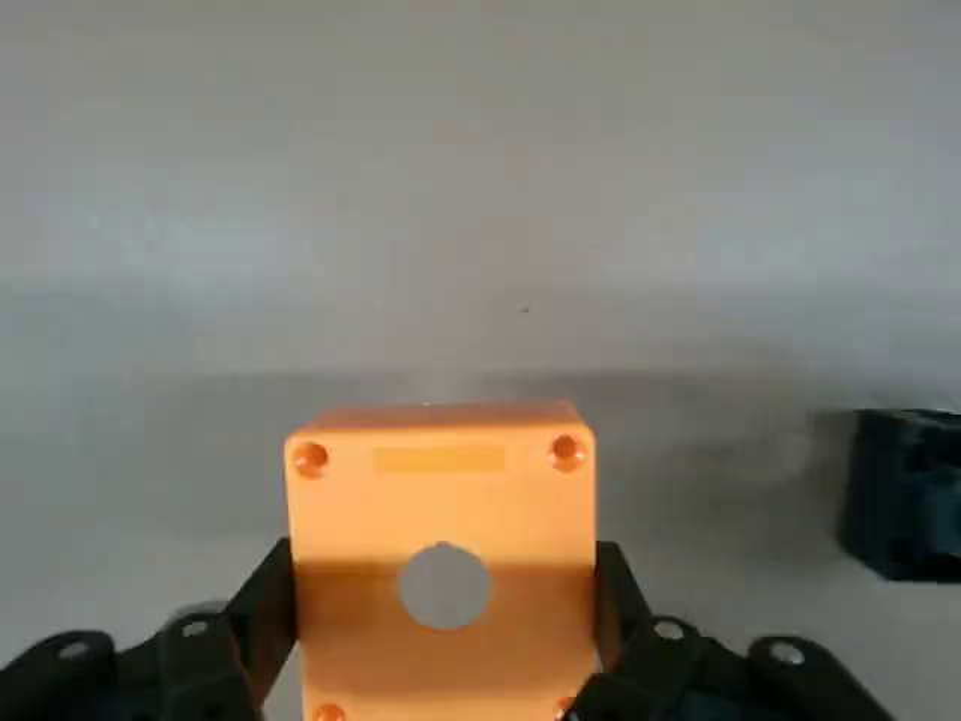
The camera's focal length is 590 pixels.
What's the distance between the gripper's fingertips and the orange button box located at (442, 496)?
33 millimetres.
